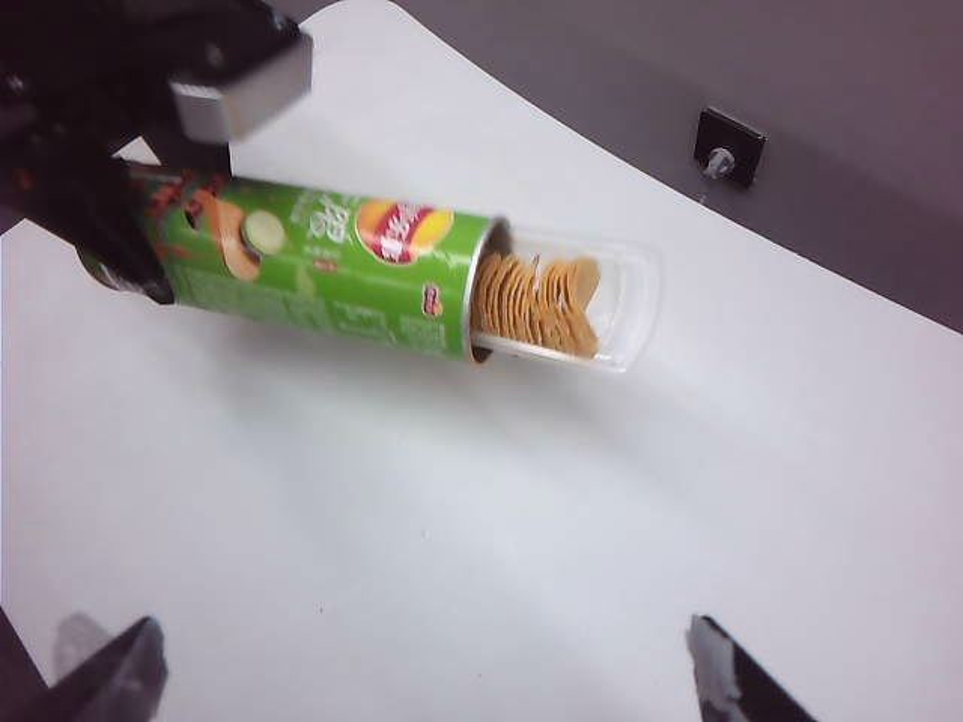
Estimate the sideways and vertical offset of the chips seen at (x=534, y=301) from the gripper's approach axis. Right: 2.2 cm, down: 3.6 cm
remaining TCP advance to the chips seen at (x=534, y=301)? About 17.3 cm
